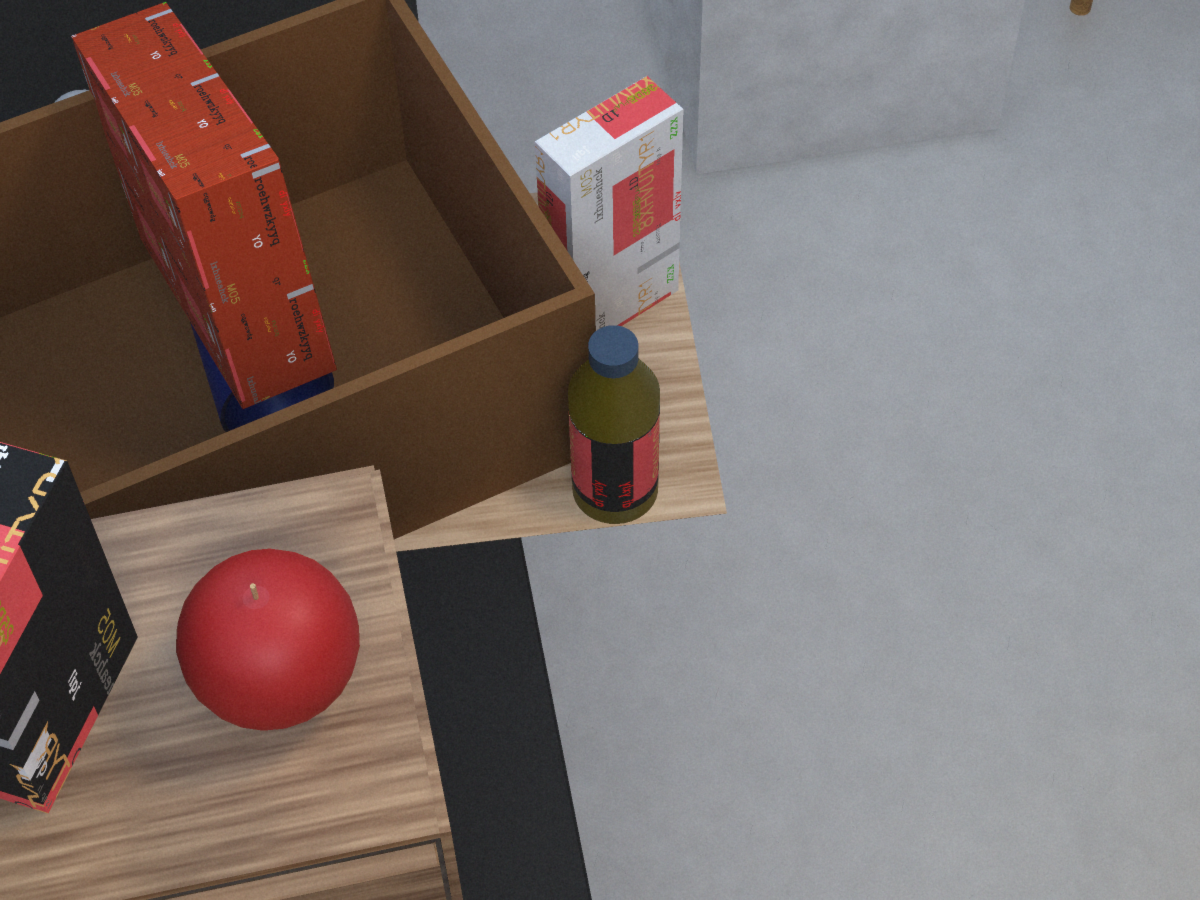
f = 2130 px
[INFO] camera depth of the point at (x=247, y=183): 1.2 m
[INFO] camera range to the point at (x=340, y=521): 1.1 m
[INFO] lens-to-bottle near (x=614, y=429) distance: 1.3 m
[INFO] which farther the point at (x=439, y=284) or the box near (x=207, y=203): the point at (x=439, y=284)
[INFO] depth to the point at (x=615, y=159): 1.3 m
[INFO] lens-to-point at (x=1176, y=653) distance: 2.3 m
[INFO] the point at (x=936, y=382) depth from viewpoint: 2.5 m
